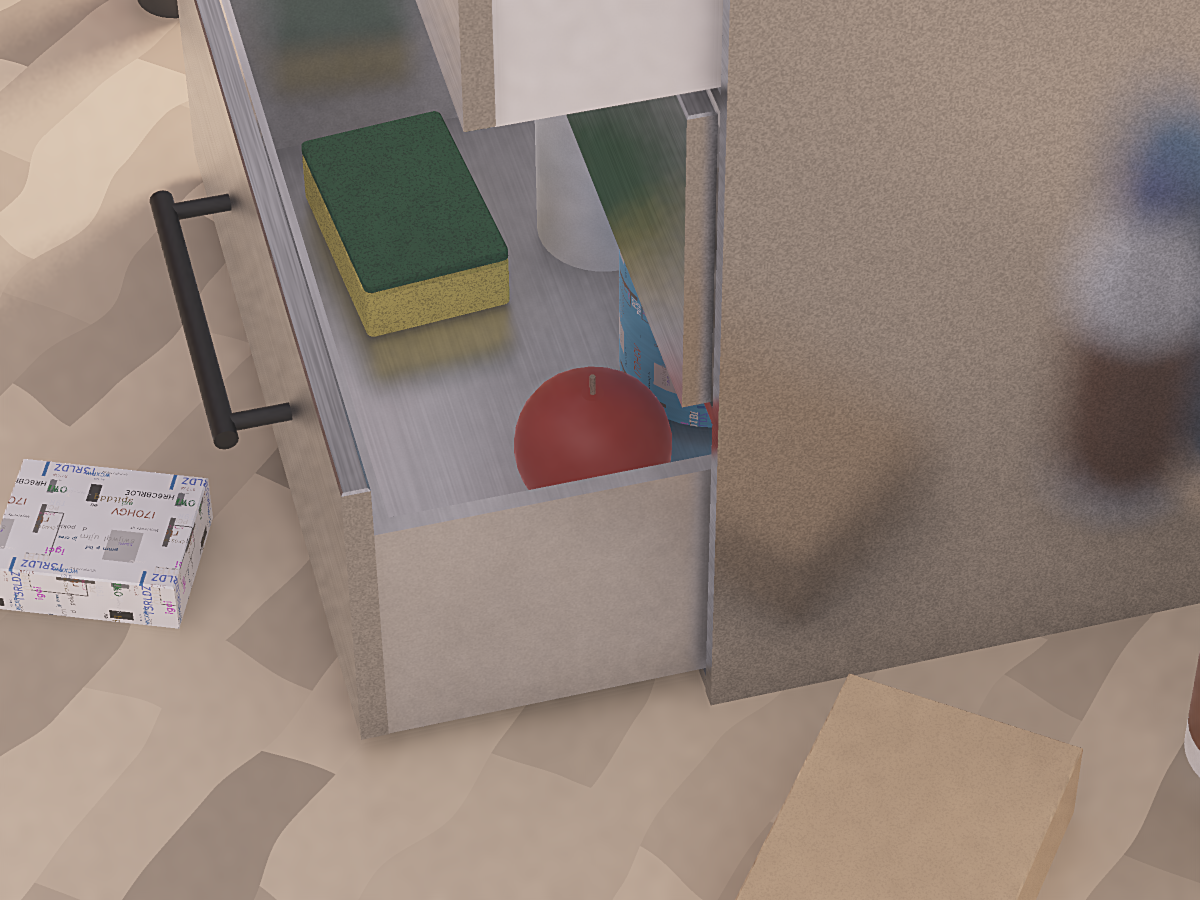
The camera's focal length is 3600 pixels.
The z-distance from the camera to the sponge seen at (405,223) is 5.6 feet.
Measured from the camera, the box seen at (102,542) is 5.2 feet away.
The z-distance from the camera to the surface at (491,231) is 5.5 feet.
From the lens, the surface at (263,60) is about 5.7 feet away.
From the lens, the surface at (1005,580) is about 5.1 feet away.
